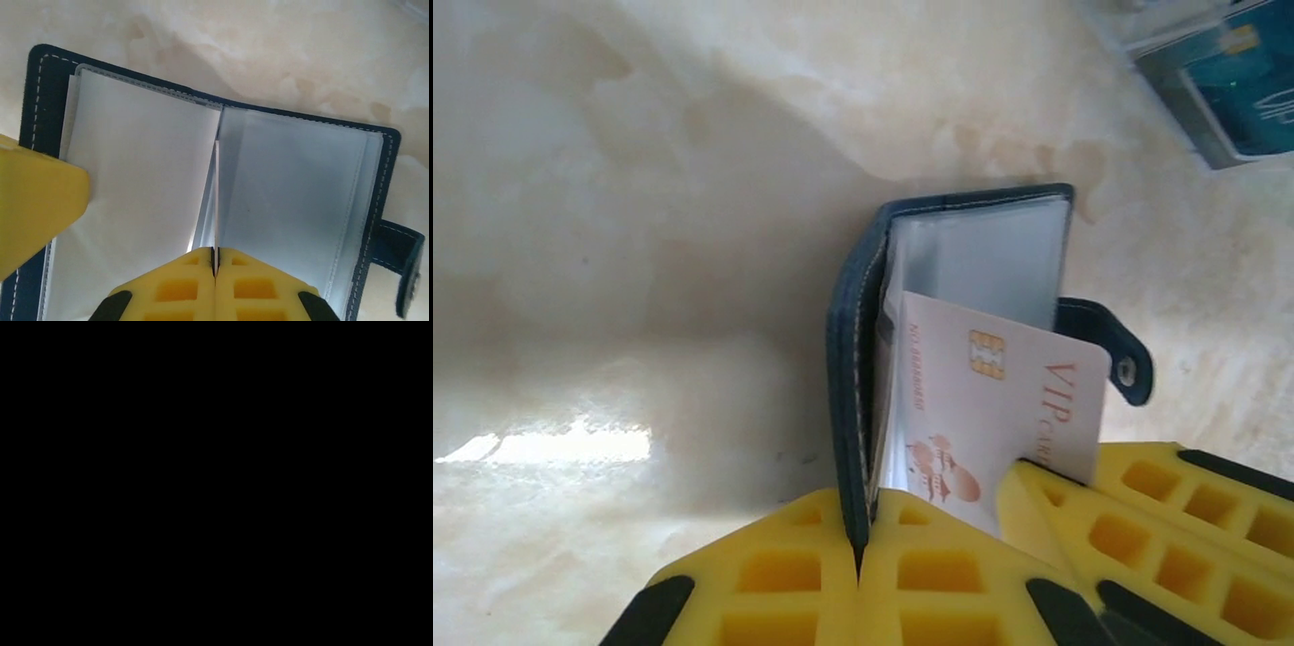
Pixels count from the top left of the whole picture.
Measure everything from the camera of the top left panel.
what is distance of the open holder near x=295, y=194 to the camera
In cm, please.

About 12.8cm from the camera.

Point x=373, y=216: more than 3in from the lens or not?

yep

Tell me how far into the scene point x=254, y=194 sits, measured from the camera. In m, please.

0.131m or so.

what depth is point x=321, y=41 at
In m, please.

Around 0.126m.

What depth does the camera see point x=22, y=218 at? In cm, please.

It's roughly 6.5cm from the lens.

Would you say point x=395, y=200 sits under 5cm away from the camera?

nope

